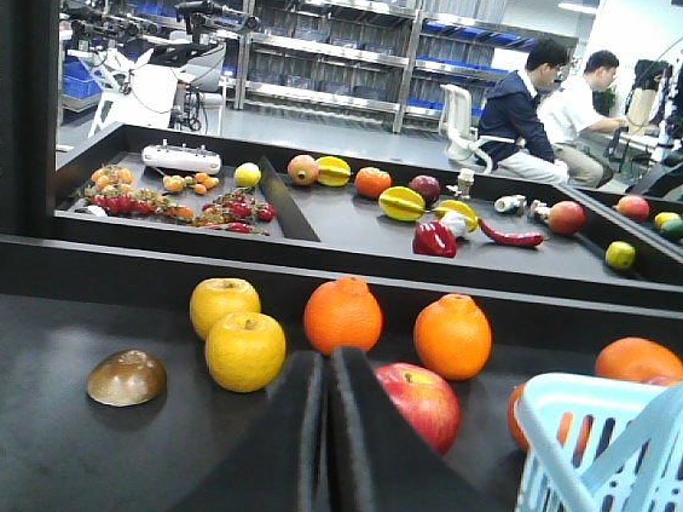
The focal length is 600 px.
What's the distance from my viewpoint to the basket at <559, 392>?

Depth: 43.5 cm.

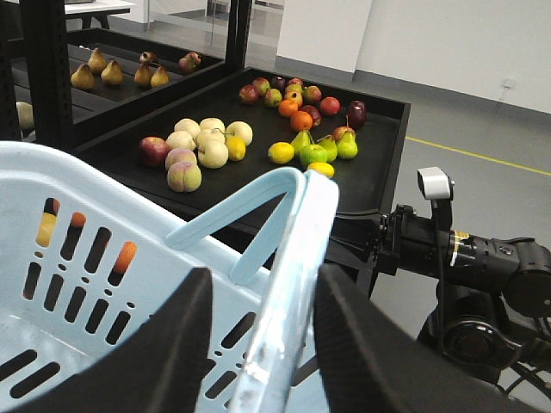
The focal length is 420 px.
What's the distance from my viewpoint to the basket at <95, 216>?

Depth: 25.1 cm.

